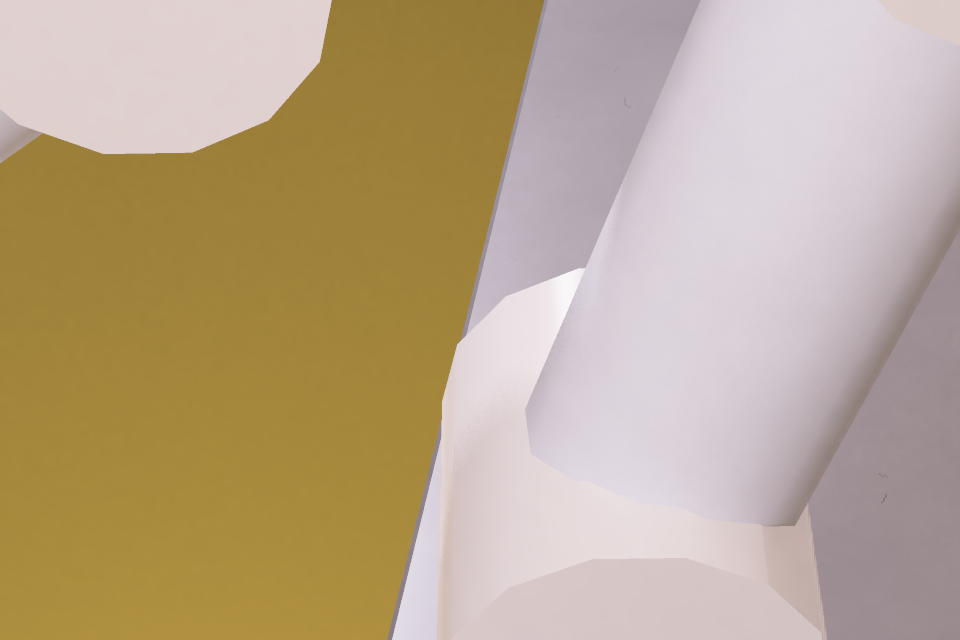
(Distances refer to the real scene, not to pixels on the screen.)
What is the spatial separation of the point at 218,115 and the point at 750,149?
0.129 meters

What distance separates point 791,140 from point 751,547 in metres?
0.104

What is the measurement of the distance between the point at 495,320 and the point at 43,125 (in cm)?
12.2

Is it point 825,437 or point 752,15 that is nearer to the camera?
point 752,15

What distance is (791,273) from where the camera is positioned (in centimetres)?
47.7

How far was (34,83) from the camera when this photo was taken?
0.525m

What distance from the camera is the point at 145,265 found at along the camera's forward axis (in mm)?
2220

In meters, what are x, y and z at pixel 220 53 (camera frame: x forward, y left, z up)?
(0.520, 0.056, 0.058)

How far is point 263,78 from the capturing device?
524 millimetres

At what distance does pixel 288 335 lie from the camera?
213.9 cm

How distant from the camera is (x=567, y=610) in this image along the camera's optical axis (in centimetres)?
52.0

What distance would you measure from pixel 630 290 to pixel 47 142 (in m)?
1.930

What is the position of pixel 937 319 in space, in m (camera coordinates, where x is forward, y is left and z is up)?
(0.865, -0.165, 0.000)

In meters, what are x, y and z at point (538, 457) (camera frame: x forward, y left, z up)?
(0.540, -0.013, -0.031)

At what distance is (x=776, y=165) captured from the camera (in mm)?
464

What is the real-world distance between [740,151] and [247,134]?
6.322ft

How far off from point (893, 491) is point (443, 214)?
148.0 centimetres

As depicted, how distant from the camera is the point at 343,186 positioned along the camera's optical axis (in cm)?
230.0

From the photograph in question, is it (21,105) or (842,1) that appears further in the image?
(21,105)

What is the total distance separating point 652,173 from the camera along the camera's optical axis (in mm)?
491
